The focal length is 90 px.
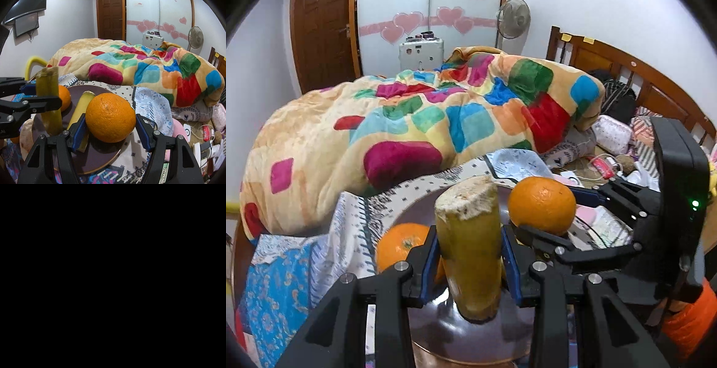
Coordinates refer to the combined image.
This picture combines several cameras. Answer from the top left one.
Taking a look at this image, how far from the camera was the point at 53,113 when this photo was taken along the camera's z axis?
0.330 ft

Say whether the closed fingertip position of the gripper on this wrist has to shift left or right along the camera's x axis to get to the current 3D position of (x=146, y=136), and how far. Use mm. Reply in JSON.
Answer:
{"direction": "right", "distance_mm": 33}

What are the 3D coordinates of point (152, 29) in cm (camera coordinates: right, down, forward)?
(84.6, -129.8, 126.3)

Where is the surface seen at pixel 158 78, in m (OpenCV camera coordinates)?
(0.212, -0.066, 0.340)

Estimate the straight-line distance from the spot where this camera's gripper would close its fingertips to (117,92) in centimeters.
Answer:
13.3

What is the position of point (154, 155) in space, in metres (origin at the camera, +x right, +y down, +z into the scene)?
(0.032, 0.045, 0.047)

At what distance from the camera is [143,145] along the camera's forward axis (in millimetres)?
73

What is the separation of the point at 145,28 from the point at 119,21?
36.76 inches

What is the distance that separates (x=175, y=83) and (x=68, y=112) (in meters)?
0.409

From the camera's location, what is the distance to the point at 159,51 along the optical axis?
0.728m

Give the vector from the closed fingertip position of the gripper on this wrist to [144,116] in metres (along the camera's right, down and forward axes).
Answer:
(0.069, 0.009, 0.037)

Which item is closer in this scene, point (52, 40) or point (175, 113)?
point (175, 113)

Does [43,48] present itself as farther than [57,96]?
Yes

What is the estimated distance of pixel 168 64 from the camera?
0.484 m

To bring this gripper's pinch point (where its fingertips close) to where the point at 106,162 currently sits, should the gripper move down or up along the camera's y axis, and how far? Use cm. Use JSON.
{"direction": "down", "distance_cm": 5.4}

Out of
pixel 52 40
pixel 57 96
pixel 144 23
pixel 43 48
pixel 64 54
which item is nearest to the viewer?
pixel 57 96

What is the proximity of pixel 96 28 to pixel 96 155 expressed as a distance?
2.930m

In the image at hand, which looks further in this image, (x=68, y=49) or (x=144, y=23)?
(x=144, y=23)

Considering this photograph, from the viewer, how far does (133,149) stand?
0.115m

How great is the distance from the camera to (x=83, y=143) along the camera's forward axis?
0.103 meters

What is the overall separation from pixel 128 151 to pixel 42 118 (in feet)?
0.467

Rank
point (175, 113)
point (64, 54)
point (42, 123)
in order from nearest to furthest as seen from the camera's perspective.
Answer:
point (42, 123)
point (175, 113)
point (64, 54)

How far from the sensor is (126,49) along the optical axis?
0.719 m

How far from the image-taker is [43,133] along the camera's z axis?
0.397 feet

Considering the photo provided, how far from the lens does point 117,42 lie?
757mm

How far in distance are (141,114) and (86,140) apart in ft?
0.378

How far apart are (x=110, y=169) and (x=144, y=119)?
0.111m
